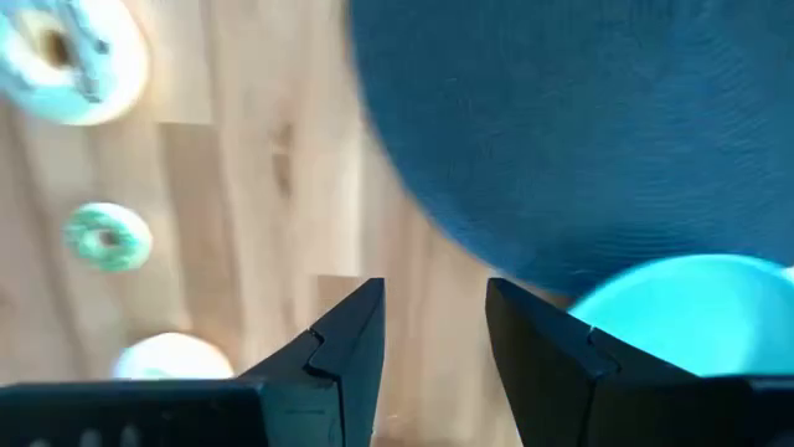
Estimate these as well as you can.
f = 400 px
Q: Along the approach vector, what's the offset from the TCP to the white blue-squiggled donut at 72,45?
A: 14.0 centimeters.
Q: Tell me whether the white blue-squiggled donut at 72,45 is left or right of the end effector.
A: Should be left.
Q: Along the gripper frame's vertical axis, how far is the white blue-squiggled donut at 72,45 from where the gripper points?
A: You'd move 7.1 centimeters up.
